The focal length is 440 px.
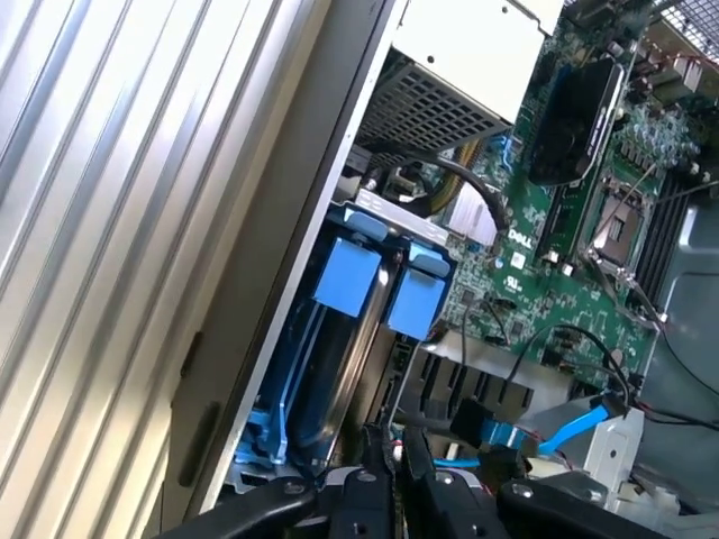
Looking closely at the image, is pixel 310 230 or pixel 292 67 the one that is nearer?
pixel 310 230

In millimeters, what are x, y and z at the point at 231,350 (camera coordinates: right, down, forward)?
(-50, 30, 173)

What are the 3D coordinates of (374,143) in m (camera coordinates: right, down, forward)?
(0.009, -0.074, 0.250)

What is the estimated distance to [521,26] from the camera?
18.4 centimetres

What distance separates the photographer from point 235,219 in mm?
311

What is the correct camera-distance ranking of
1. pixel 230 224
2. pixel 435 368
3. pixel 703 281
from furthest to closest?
pixel 703 281 > pixel 230 224 > pixel 435 368

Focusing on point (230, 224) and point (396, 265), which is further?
point (230, 224)

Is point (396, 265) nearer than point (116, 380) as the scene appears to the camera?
Yes

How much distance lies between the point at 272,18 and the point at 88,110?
0.140 metres

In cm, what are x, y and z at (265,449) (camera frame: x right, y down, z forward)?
(-4.0, 7.5, 18.8)

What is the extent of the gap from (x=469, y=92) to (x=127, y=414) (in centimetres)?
28.4

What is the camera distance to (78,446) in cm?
28.2

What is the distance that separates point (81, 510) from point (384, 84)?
319mm

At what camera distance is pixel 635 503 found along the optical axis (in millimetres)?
326

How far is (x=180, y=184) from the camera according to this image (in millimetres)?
296

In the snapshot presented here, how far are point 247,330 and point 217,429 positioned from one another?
35 millimetres

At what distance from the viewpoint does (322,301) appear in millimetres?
169

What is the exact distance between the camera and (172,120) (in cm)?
29.2

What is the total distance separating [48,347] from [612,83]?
416 mm

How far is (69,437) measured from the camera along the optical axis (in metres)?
0.280

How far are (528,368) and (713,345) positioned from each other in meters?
0.164

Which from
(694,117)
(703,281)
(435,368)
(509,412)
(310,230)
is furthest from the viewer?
(694,117)

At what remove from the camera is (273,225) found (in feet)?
0.634
